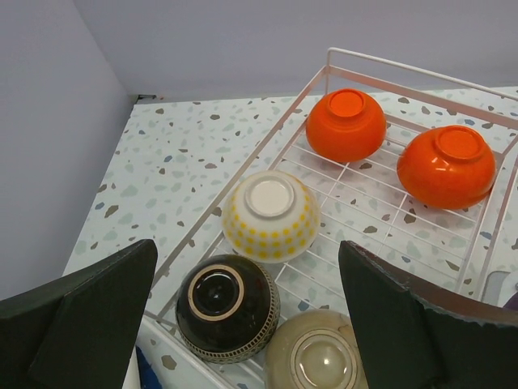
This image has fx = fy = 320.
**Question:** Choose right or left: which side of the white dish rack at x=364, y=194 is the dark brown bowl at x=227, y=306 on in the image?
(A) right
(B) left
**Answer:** (B) left

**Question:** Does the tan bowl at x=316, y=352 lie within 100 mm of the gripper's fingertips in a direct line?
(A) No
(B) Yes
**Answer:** (A) No

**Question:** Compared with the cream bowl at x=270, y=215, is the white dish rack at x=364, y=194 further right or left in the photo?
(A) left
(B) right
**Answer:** (B) right

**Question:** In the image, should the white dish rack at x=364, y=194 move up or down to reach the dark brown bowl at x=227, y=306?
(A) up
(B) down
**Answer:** (B) down

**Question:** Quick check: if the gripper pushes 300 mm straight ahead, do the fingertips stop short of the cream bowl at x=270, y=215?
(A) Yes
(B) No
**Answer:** (B) No

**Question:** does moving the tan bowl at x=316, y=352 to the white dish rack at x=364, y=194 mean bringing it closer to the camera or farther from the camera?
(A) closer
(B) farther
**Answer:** (B) farther

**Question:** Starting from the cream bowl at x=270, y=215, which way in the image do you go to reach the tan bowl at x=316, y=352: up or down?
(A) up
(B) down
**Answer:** (B) down

